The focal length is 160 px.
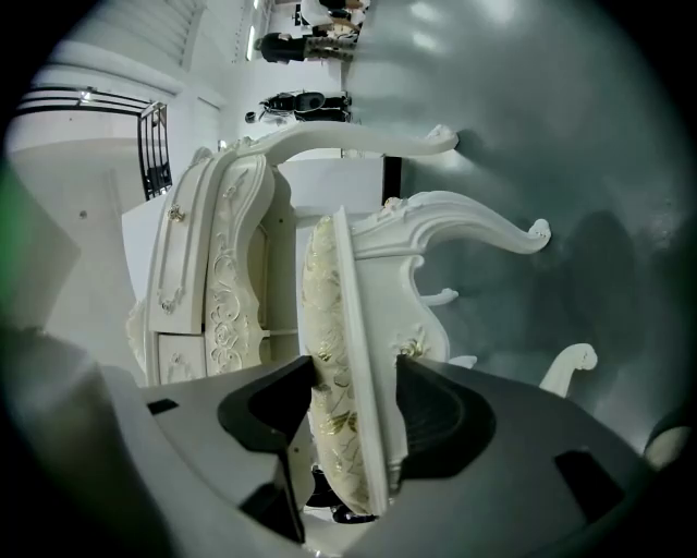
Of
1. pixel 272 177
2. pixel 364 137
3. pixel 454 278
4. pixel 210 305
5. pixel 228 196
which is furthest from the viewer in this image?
pixel 454 278

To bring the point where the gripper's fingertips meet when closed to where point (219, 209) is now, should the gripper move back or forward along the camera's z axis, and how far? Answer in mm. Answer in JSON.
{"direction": "forward", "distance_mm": 129}

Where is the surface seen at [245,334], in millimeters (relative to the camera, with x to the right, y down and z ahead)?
(-154, 81, 204)

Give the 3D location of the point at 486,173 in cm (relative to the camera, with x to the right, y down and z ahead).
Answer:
(34.3, -26.8, 31.8)

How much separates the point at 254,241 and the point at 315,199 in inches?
13.99

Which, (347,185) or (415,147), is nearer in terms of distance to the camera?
(415,147)

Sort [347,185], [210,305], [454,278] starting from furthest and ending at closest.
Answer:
[347,185]
[454,278]
[210,305]

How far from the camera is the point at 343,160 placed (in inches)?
29.58

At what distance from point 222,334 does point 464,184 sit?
2.178 ft

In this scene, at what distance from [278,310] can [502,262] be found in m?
0.64

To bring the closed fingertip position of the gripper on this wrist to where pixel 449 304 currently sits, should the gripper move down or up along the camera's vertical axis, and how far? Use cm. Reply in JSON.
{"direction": "down", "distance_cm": 4.2}

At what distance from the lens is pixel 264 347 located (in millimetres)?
429

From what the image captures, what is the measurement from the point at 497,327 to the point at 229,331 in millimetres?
550

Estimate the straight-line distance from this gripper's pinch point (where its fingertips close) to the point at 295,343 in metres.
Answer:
0.46

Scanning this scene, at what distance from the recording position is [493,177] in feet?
0.98

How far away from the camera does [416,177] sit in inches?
25.86

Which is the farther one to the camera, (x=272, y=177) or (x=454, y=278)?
(x=454, y=278)

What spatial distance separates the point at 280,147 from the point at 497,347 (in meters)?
0.73

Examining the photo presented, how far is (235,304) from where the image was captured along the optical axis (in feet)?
0.69

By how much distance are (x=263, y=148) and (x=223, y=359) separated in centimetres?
44.6

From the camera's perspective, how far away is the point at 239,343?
0.20 m

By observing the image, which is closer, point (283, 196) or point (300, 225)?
point (283, 196)

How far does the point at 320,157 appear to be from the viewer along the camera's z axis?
0.74 meters

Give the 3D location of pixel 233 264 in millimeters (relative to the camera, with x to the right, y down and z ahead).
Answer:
(-189, -20, 227)

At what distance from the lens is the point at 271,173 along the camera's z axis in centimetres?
29.2

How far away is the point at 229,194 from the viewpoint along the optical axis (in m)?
0.24

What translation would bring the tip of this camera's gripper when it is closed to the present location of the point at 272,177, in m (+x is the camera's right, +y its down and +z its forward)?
(-0.165, -0.266, 0.192)
